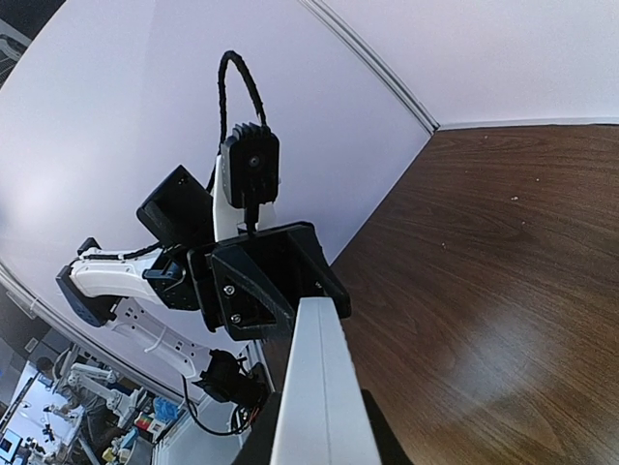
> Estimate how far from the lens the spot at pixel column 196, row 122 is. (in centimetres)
Roughly 67.3 centimetres.
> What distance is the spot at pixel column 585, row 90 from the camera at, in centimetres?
Somewhere near 36.4 centimetres.
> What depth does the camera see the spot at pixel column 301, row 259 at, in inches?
The camera is 8.5 inches from the spot at pixel column 301, row 259.
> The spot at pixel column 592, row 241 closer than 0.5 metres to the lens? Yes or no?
Yes
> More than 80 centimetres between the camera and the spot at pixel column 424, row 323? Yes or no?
No
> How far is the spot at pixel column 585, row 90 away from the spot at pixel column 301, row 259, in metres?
~0.525 metres
